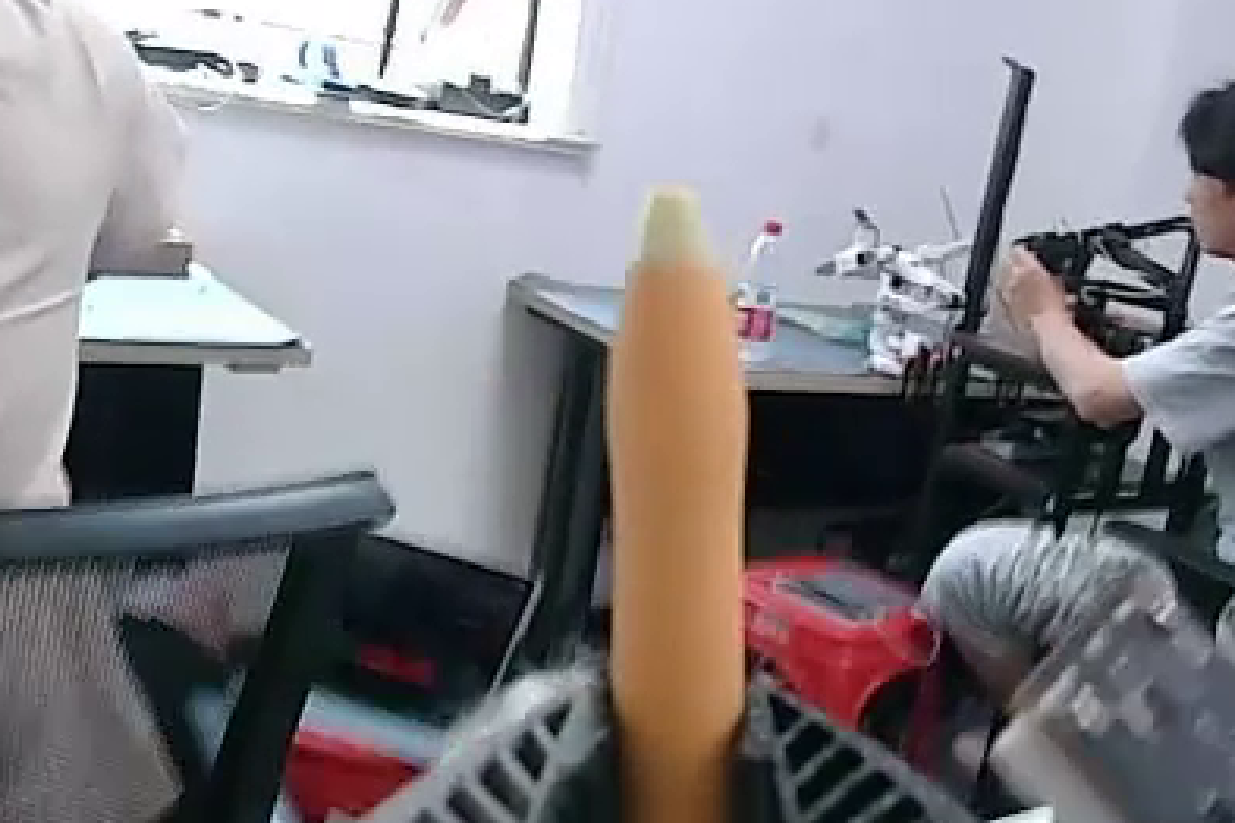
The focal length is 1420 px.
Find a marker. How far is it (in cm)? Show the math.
Pixel: (674, 375)
Edge pixels: (614, 687), (743, 687)
Apparent span = 743 − 614 = 129 px
Physical span ≈ 1.1 cm
Depth = focal length × physical span / apparent span = 1420 × 1.1 / 129 = 12.1 cm
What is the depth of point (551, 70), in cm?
241.4
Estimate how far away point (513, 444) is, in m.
2.51
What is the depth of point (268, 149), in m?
2.19
